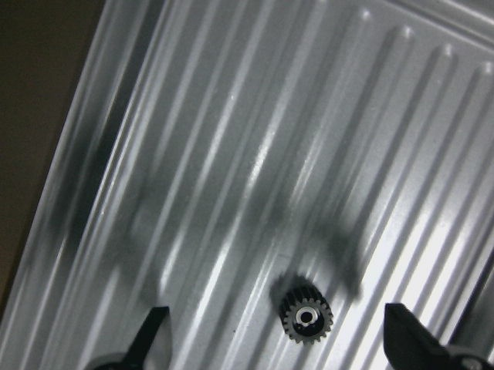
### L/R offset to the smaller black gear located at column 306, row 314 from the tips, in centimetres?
right: 1.3 cm

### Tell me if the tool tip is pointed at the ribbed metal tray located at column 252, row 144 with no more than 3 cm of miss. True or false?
false

